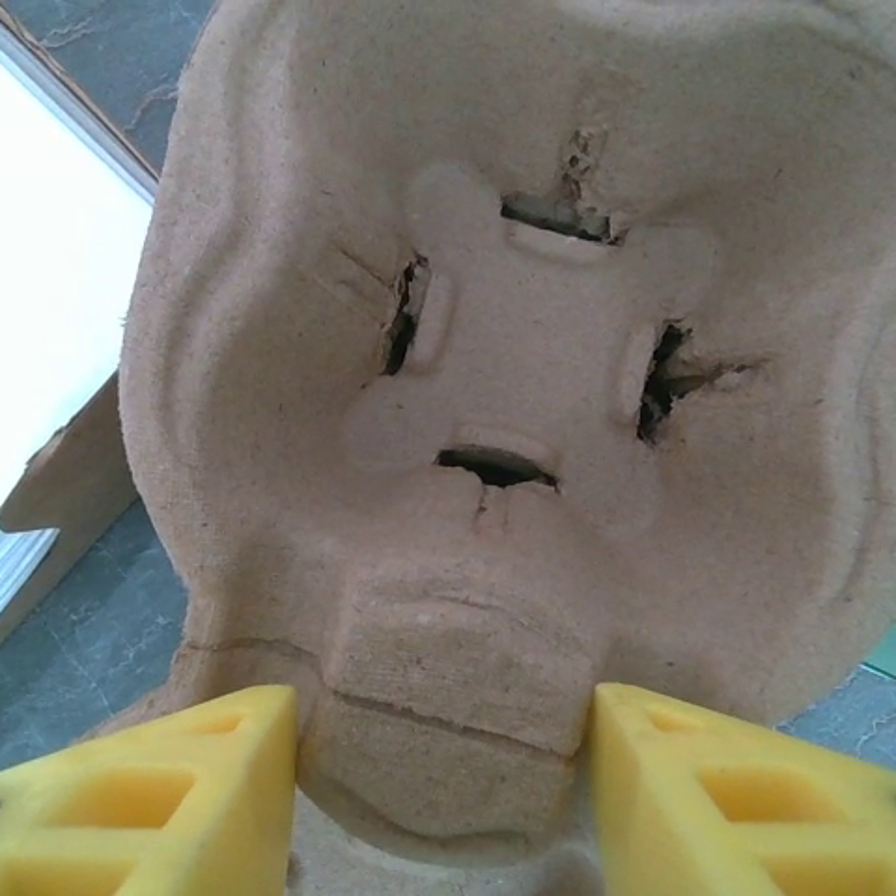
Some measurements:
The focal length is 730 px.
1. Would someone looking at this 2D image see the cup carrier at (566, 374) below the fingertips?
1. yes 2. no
2.
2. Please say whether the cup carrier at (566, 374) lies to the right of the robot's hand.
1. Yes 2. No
1.
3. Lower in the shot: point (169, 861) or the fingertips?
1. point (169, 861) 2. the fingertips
1.
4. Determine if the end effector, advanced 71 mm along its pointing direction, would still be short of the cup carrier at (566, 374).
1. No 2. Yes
1.
